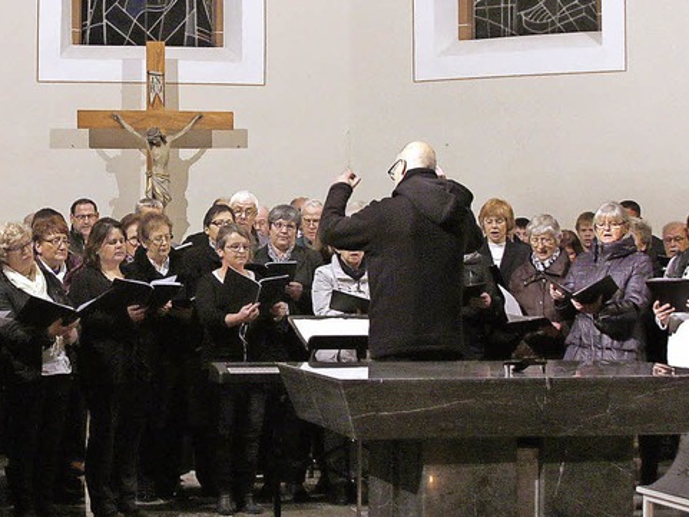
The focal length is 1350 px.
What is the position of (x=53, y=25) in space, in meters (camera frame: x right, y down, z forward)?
(-2.76, -2.22, 12.85)

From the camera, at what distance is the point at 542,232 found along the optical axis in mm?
8547

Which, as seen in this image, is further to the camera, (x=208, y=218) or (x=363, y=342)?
(x=208, y=218)

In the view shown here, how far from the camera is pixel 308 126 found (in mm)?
13185

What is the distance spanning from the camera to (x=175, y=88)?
13046mm

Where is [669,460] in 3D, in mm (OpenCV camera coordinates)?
(2181, 1355, 9019)

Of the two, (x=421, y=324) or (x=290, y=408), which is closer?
(x=421, y=324)

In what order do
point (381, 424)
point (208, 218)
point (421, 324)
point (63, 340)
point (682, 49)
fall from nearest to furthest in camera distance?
point (381, 424) < point (421, 324) < point (63, 340) < point (208, 218) < point (682, 49)

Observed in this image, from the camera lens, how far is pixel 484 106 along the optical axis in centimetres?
1270

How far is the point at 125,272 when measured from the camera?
24.5 feet

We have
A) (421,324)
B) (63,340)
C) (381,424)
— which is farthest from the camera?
(63,340)

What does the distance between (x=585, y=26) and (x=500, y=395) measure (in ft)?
27.8

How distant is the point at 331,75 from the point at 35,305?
7.32 meters

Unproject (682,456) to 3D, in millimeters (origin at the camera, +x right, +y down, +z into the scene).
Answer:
(1068, 625, 4248)

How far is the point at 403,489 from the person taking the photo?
5.08 meters

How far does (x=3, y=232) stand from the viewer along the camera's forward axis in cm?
693

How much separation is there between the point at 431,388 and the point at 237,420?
307 cm

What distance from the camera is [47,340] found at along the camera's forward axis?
6825mm

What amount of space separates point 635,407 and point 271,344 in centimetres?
323

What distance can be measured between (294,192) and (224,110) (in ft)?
3.41

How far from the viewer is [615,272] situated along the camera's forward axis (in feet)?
25.2

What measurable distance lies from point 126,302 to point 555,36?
694 cm

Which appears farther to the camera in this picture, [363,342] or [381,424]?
[363,342]
